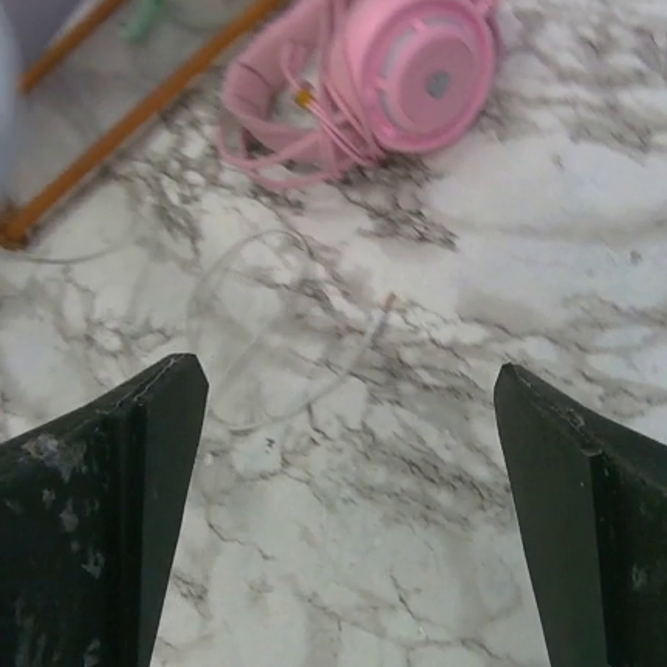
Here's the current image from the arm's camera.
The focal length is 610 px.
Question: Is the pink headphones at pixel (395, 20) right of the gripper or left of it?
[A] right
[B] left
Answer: [A] right

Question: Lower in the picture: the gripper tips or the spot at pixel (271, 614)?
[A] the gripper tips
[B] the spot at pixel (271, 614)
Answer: [B] the spot at pixel (271, 614)

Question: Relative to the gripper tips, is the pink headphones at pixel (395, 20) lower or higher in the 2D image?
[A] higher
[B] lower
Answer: [A] higher

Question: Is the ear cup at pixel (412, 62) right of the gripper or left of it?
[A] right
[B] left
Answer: [A] right

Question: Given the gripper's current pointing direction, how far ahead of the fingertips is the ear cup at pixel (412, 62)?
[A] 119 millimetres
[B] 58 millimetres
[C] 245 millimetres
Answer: [C] 245 millimetres

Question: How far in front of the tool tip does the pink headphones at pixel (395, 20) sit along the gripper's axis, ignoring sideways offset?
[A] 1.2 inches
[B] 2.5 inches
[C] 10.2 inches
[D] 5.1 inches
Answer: [C] 10.2 inches

